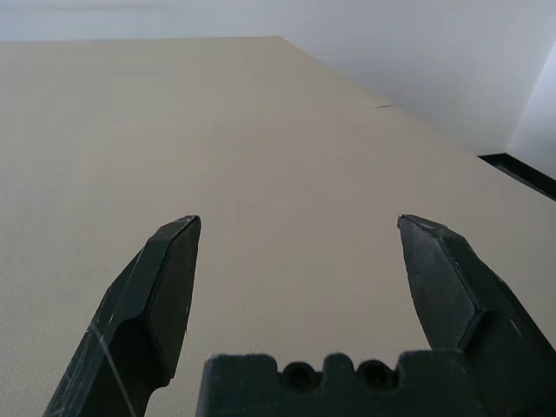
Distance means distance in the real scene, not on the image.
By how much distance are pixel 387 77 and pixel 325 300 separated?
0.94 m

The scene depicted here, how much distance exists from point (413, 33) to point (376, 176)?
0.80 metres

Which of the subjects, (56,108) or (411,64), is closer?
(56,108)

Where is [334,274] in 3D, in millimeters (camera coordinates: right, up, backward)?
(36, -39, -204)

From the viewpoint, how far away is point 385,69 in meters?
0.95

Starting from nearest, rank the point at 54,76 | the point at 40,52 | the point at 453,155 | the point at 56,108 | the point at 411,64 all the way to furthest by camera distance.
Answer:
the point at 453,155 → the point at 56,108 → the point at 54,76 → the point at 40,52 → the point at 411,64

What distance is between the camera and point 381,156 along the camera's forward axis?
0.34 meters

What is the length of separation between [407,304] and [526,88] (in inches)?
48.49

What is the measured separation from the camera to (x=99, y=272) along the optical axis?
201 millimetres

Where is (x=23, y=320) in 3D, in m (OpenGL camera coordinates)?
(-0.127, -0.057, -0.173)

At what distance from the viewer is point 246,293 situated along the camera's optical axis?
19.1 cm

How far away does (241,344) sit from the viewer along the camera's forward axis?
16.4 centimetres

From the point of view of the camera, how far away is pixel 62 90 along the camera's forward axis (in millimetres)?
506

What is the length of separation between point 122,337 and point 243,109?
40.6 centimetres

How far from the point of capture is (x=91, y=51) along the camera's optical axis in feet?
2.43

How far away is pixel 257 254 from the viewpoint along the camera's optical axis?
21.6 centimetres

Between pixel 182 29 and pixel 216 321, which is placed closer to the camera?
pixel 216 321

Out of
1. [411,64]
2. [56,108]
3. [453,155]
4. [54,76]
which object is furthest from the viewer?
[411,64]

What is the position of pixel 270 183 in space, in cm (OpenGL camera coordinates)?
(-0.2, 2.1, -28.9)

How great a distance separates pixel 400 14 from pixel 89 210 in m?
0.92

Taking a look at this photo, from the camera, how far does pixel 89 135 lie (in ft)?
1.21

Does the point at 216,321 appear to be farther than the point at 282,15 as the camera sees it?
No

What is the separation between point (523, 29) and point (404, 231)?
119.1cm
